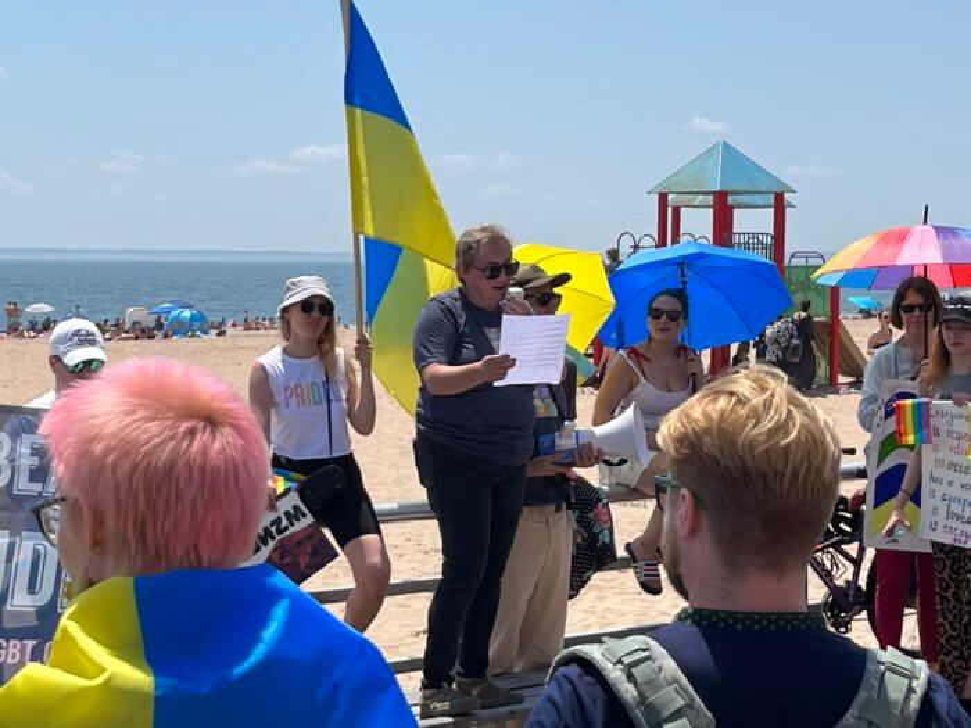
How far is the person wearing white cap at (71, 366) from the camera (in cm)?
436.3
